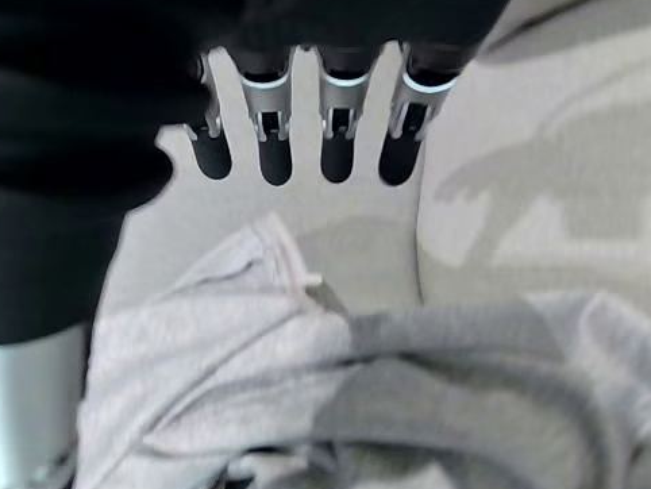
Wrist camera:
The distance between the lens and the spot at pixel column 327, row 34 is 3.2 in.
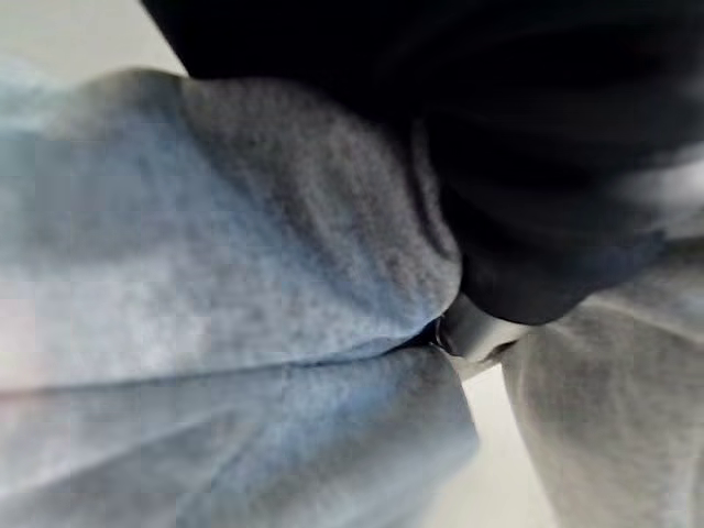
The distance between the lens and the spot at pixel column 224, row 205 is 2.6 in.
